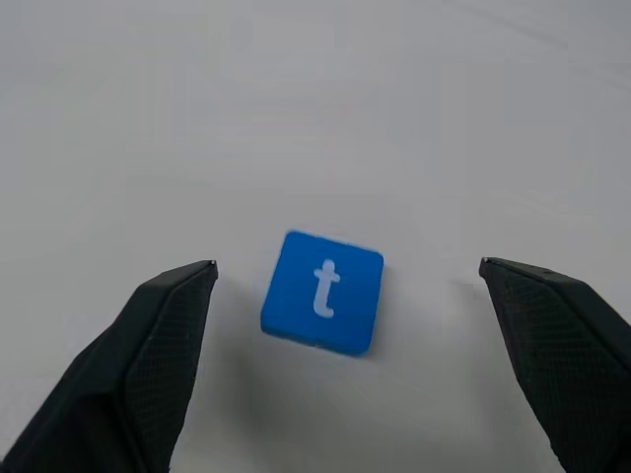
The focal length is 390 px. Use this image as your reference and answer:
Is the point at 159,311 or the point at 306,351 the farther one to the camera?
the point at 306,351

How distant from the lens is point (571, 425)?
0.068 m

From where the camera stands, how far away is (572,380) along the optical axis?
6.7cm

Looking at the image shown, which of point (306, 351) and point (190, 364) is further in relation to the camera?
point (306, 351)

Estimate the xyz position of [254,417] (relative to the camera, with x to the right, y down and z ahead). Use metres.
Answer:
(-0.015, 0.050, 0.105)

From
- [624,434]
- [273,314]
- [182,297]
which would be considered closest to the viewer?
[624,434]

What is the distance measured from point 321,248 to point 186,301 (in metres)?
0.052

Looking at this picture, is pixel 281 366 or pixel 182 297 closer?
pixel 182 297

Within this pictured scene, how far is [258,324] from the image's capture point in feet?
0.401

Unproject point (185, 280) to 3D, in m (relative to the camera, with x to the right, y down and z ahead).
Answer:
(-0.026, 0.009, 0.081)

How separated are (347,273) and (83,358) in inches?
2.94

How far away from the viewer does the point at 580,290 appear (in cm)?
7.1

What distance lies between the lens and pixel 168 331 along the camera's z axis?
0.225ft

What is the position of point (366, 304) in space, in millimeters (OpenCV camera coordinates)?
(17, 20, 115)

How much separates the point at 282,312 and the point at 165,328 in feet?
0.149

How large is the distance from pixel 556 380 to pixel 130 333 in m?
0.077

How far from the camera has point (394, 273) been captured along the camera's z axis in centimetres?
13.5

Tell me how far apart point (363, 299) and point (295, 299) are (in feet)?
0.067

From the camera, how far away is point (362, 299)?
0.377ft

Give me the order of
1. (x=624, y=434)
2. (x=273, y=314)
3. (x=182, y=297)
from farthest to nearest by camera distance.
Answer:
(x=273, y=314) → (x=182, y=297) → (x=624, y=434)

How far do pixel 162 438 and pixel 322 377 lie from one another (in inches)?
2.26

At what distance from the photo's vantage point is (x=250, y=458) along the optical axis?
0.097 meters

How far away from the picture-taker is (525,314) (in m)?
0.081
